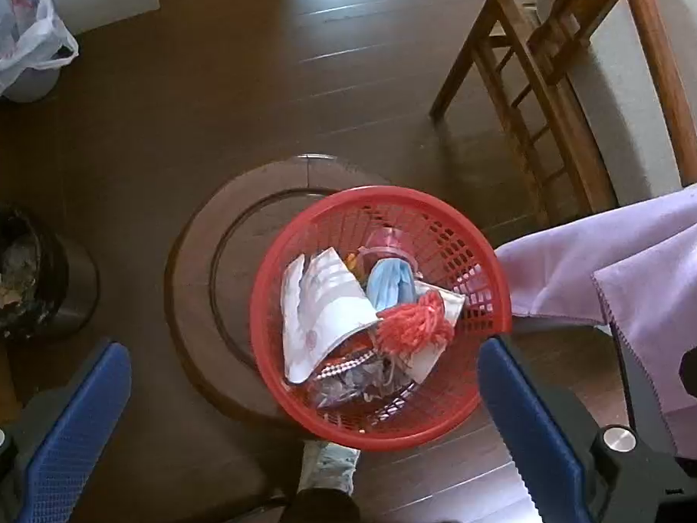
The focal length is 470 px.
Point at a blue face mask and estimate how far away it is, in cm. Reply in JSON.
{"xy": [392, 281], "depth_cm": 38.5}
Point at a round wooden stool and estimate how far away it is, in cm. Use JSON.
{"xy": [195, 274], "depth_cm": 53.2}
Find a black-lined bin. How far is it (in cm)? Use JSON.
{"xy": [4, 271], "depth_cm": 81.9}
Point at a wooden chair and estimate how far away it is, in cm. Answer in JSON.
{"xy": [610, 90], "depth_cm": 50.8}
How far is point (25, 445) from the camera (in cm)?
6.8
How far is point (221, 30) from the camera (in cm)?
111.8
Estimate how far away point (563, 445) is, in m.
0.066
